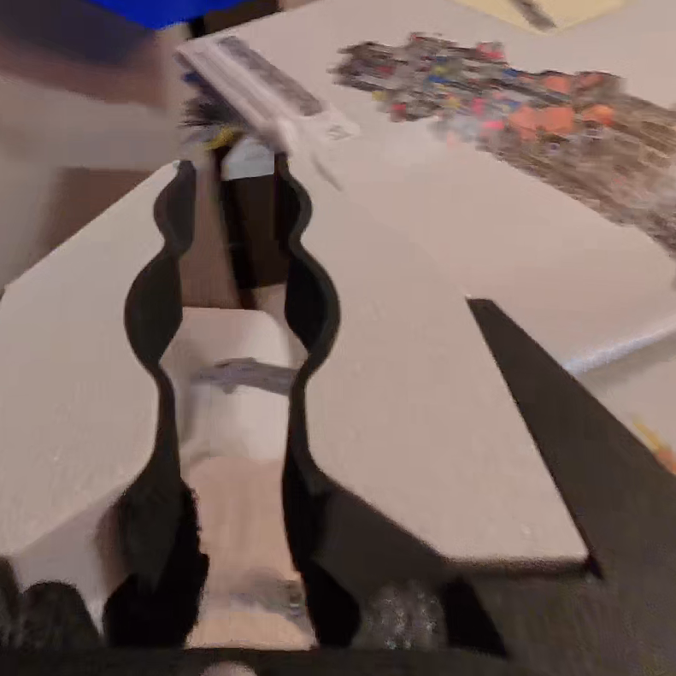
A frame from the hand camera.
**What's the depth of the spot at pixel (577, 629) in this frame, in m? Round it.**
0.07

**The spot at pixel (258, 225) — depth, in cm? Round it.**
46

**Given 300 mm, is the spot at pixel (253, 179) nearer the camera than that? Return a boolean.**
false

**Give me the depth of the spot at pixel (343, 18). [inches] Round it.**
11

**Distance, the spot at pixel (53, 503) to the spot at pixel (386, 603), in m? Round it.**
0.03

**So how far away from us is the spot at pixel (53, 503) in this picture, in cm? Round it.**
7

